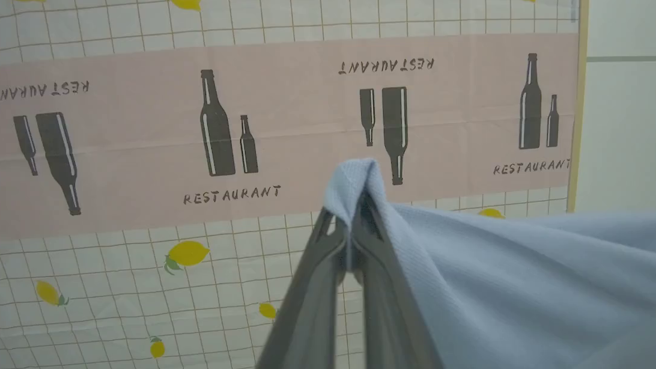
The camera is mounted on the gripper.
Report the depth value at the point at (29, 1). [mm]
Around 425 mm.

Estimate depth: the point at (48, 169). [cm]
Around 48.4 cm.

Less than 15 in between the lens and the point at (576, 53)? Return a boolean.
False

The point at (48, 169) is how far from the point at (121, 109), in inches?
Around 6.4 in.

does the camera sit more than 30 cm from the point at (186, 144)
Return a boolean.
True

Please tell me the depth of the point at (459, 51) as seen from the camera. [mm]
Around 492 mm.

